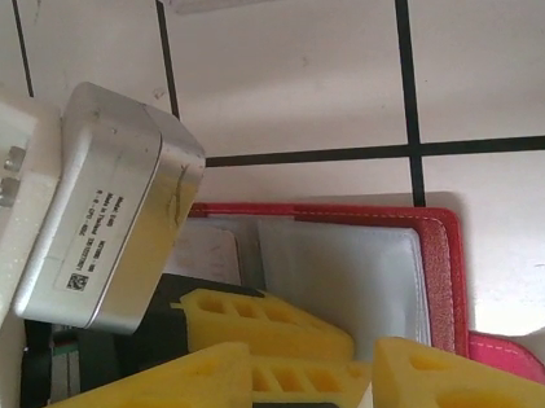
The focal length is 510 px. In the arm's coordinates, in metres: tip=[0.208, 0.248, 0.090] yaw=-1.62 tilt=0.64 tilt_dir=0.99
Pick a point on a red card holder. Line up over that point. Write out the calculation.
Red card holder: at (436, 226)
Going straight down, the gripper lands at: (445, 256)
Gap right in the image ≈ -0.002 m
Gap up in the image ≈ 0.010 m
Image right, in the arm's axes = (cos(yaw), sin(yaw)) = (cos(-1.62), sin(-1.62)) = (-0.049, -0.999)
Image up, in the arm's axes = (-sin(yaw), cos(yaw)) = (0.999, -0.049)
Move = gap right × image right + gap up × image up = -0.002 × (-0.049, -0.999) + 0.010 × (0.999, -0.049) = (0.010, 0.002) m
Goal = tip + move = (0.208, 0.248) + (0.010, 0.002) = (0.218, 0.250) m
Length of the move = √(0.010² + 0.002²) = 0.010 m
Lined up to begin with (within 0.02 m)? 0.010 < 0.02, so yes
